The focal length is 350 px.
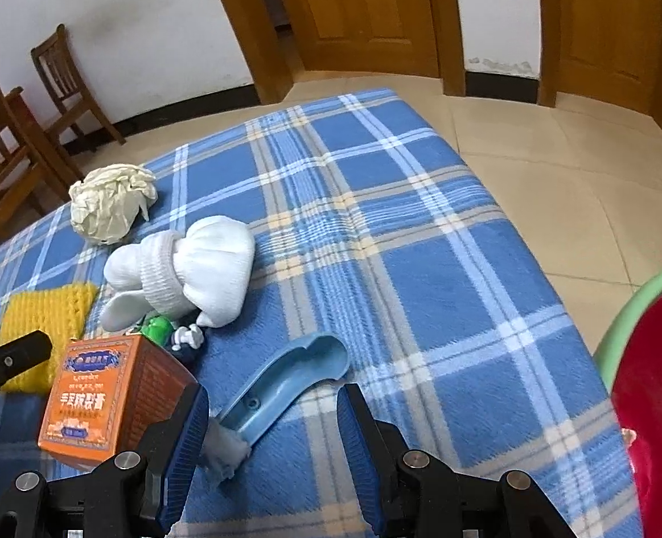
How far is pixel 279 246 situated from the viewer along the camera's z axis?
0.180 meters

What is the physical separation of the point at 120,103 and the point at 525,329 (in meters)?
2.260

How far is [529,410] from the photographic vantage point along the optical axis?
0.108 meters

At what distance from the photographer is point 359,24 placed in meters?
1.463

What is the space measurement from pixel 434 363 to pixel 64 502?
0.419ft

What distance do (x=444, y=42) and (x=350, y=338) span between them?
5.066ft

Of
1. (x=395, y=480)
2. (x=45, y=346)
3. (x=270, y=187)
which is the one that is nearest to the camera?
(x=395, y=480)

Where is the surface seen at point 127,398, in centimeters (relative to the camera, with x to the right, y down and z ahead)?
(-6.4, 4.1, 9.2)

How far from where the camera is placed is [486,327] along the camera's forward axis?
0.436 feet

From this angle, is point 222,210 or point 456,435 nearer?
point 456,435

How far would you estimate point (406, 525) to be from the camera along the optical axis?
61 mm

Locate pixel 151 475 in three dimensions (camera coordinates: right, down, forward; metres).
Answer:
(-0.039, 0.046, 0.061)

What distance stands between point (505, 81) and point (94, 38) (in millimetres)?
2049

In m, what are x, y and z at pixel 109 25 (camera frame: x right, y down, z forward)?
(-1.062, -1.326, 1.227)

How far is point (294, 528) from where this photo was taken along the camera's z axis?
9.6 centimetres

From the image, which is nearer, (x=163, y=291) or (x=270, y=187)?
(x=163, y=291)

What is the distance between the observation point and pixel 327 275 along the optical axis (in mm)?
163

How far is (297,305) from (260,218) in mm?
67

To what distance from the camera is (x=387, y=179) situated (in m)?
0.201

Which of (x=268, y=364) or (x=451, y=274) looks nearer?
(x=268, y=364)

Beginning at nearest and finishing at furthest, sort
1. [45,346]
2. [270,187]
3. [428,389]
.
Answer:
[428,389] → [45,346] → [270,187]

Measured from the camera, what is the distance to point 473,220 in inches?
6.69

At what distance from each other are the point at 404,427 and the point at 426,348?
0.032m
